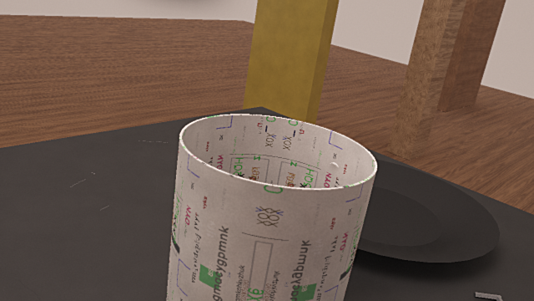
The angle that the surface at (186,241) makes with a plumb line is 1 deg.
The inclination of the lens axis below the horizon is 20 deg.
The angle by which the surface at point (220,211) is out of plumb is 1 deg.
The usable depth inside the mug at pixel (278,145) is 10.4 centimeters.
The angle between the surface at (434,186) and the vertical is 73 deg.
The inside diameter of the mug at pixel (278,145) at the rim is 9.5 centimeters.
